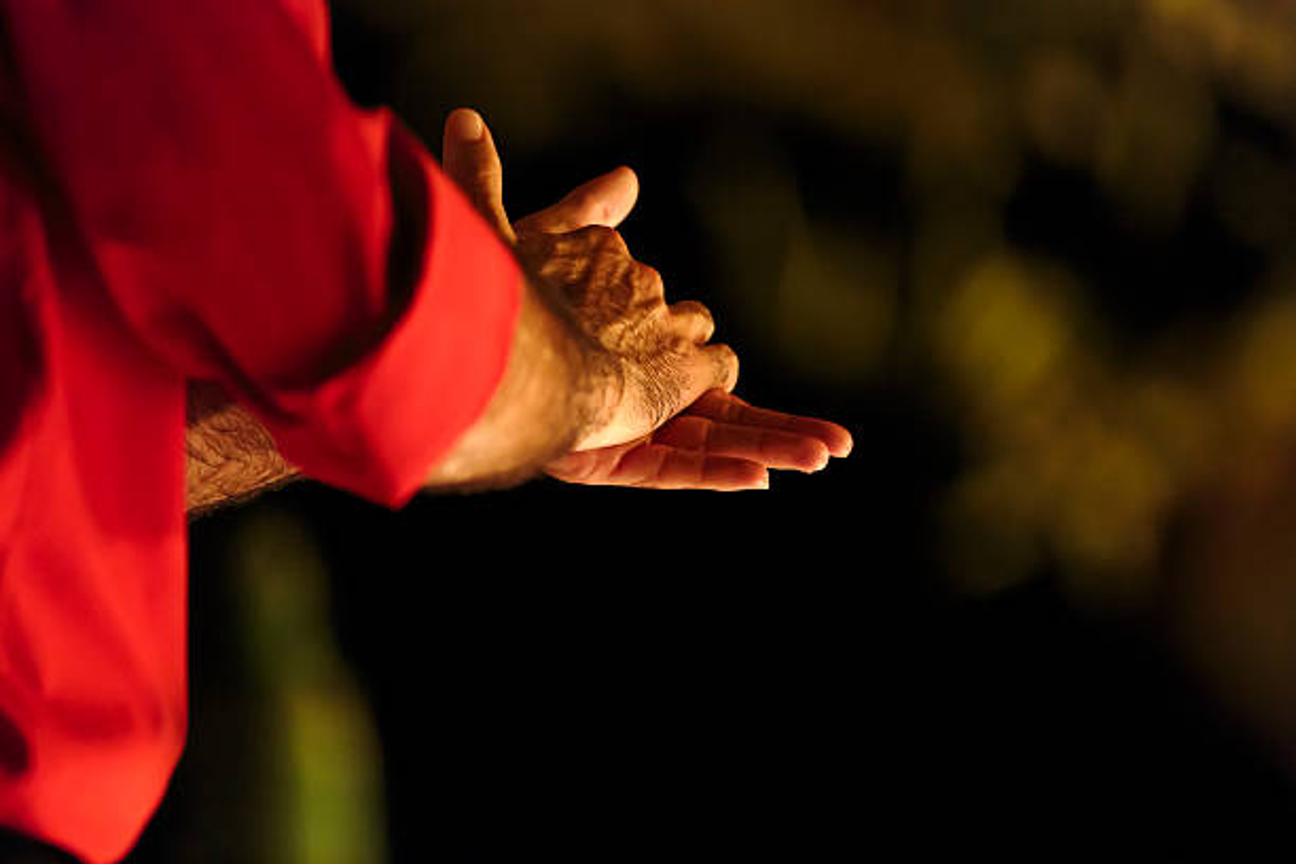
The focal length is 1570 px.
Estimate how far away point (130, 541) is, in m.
0.862
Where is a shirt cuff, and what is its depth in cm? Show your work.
Location: (418, 361)
Edge pixels: (346, 488), (490, 229)
Size in the image = √((490 - 346)² + (488 - 229)²) = 296 px
True size ≈ 14.5 cm
Distance from the camera = focal length · true size / size in the image = 1570 · 14.5 / 296 = 76.9 cm
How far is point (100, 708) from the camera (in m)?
0.896
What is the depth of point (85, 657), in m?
0.876
